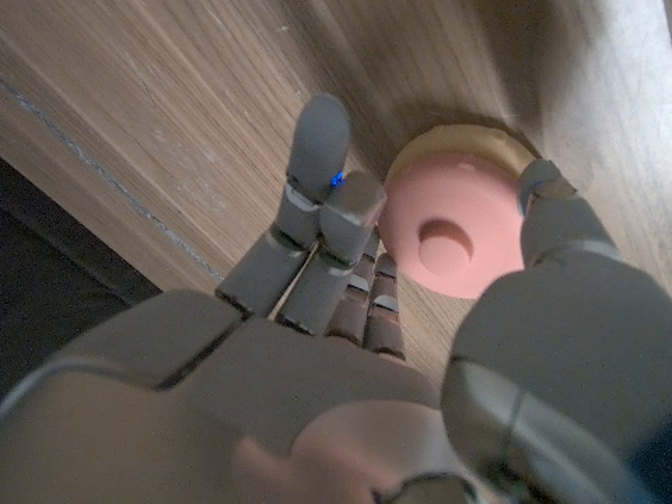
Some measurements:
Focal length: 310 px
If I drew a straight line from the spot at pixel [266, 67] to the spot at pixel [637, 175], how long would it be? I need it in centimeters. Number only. 19.4
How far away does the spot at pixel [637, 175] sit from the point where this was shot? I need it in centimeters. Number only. 12.4
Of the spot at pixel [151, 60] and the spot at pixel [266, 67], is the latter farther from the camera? no
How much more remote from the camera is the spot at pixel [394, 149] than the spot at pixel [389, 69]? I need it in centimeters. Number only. 2.6
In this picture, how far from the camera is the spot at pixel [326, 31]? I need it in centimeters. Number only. 15.7
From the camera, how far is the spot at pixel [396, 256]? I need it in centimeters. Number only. 16.3
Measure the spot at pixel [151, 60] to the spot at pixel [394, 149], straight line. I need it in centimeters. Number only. 18.1
